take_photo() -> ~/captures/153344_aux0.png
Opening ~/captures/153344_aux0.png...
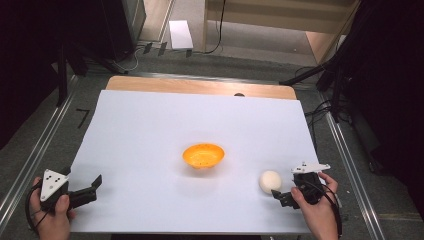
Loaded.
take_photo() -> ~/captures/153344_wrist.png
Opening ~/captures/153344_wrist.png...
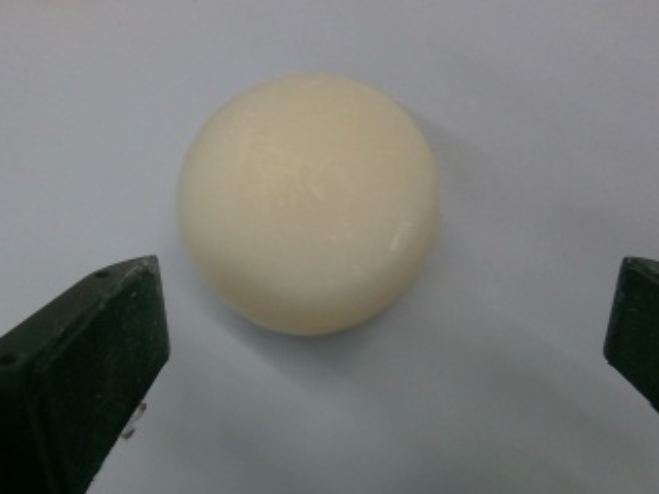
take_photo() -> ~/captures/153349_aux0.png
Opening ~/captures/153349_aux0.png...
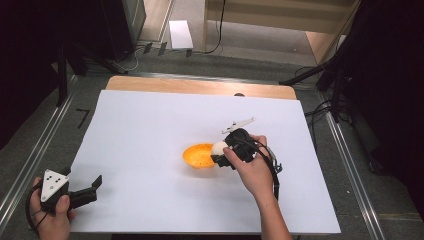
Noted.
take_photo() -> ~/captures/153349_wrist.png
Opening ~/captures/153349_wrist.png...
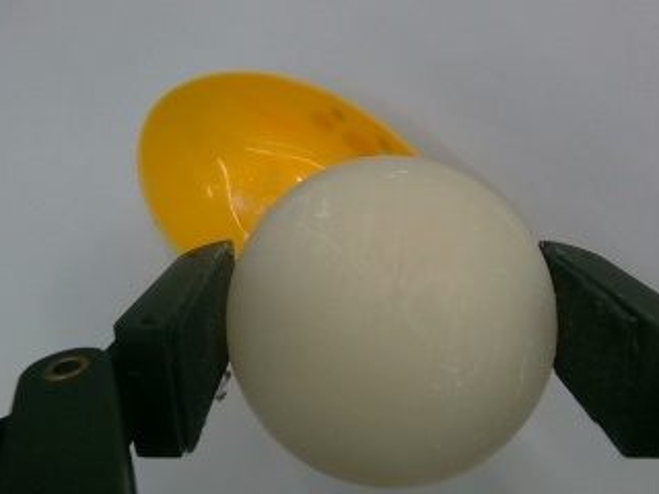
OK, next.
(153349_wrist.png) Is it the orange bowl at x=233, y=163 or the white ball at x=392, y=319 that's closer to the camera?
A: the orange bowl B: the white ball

B: the white ball

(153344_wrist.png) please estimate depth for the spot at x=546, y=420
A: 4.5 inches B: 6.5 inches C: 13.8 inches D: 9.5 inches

A: 4.5 inches

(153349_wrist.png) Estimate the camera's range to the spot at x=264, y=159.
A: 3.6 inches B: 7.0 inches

B: 7.0 inches

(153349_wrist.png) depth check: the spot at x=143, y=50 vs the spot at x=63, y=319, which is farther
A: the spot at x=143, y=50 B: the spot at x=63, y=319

A: the spot at x=143, y=50

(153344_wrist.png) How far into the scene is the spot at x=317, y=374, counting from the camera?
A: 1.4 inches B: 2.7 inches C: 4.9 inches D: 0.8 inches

C: 4.9 inches

